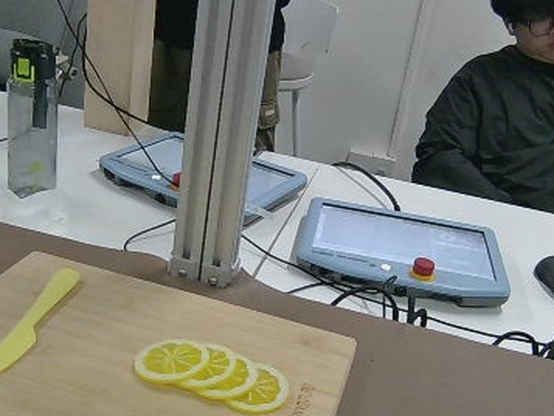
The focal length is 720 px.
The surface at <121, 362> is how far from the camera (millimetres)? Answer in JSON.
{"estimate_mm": 574}
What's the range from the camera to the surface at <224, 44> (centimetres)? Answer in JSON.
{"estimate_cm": 63.0}
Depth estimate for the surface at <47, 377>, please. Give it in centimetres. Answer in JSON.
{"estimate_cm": 54.3}
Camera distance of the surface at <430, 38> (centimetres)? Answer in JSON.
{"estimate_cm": 247.3}
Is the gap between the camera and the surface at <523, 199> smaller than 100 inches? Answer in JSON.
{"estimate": true}
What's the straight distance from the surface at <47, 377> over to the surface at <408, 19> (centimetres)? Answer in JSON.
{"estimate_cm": 216.2}
